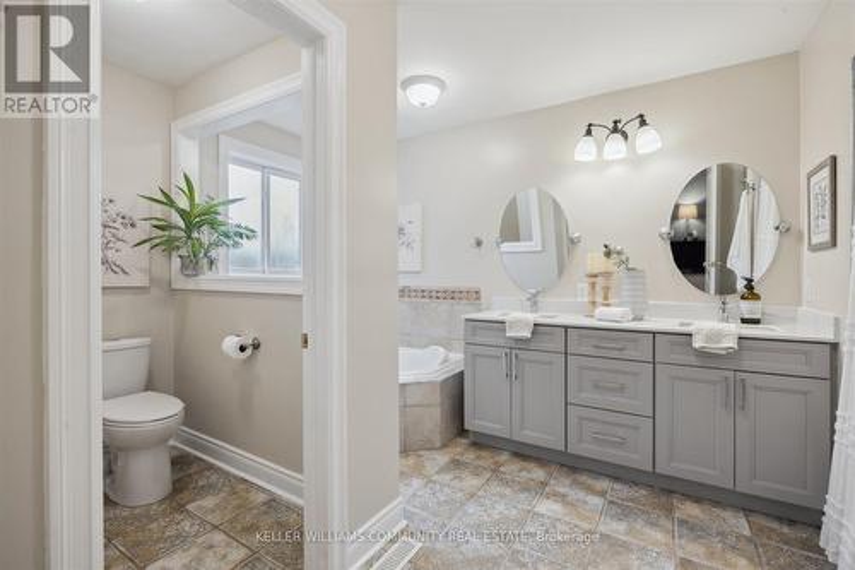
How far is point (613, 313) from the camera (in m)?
2.371
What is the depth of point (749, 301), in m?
2.287
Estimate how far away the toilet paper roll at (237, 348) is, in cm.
207.2
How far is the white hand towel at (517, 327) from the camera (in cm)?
246.7
